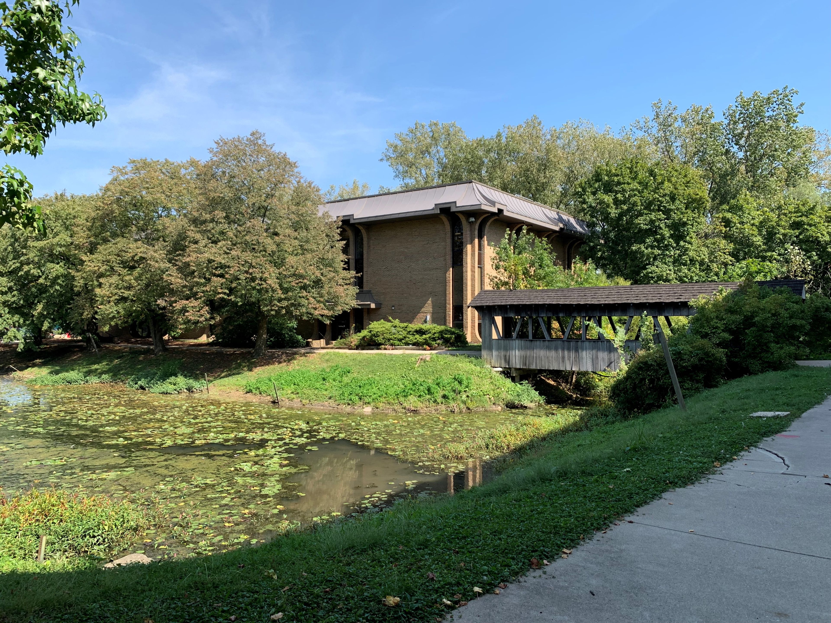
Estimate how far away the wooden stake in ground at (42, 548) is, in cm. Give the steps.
Edge pixels: (43, 534), (40, 563)
True span ≈ 35.8 cm
Span in pixels = √((43 − 40)² + (563 − 534)²) = 29 px
Focal length ≈ 550 px
Depth = focal length × true span / span in pixels = 550 × 35.8 / 29 = 679.0 cm
